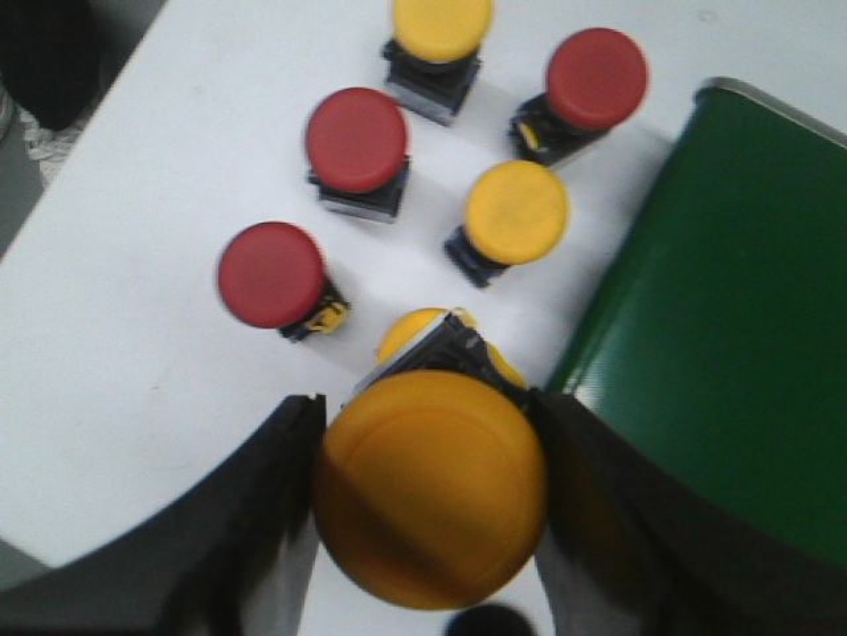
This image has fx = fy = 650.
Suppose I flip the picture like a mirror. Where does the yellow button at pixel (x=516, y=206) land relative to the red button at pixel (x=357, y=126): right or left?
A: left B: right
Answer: A
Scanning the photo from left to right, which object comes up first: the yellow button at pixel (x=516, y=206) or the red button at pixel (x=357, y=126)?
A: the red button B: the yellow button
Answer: A
